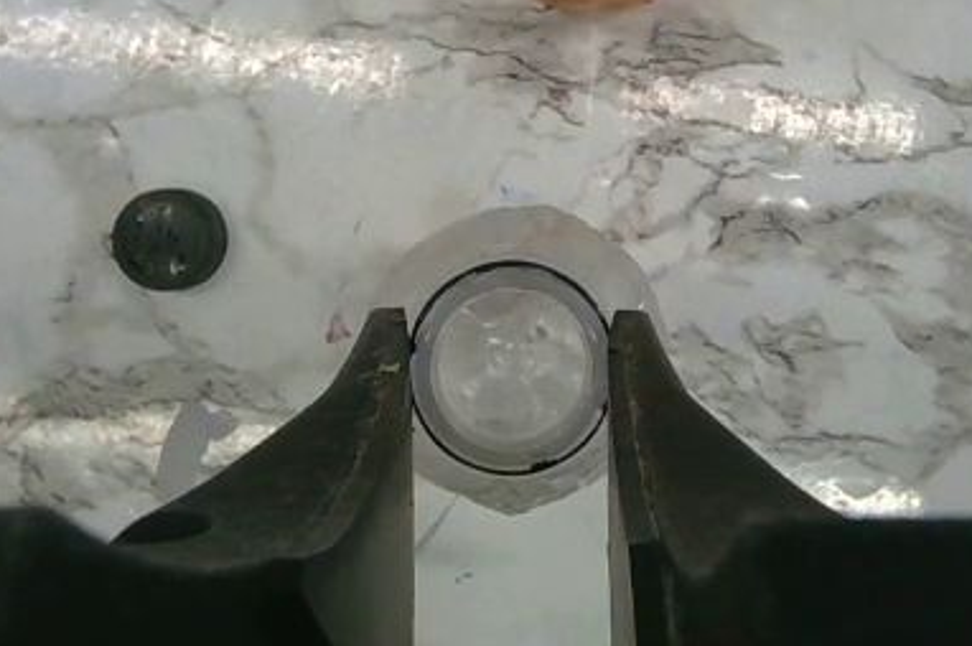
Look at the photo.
From what you can see, is the black cap near 169,237 narrow enough to fit between fingers opened to 44 millimetres?
[1] No
[2] Yes
Answer:
[2]
Assuming the camera doesn't move, which way should the black cap near 169,237 be pushed sideways so it sits in the horizontal centre of the image?
[1] right
[2] left
Answer:
[1]
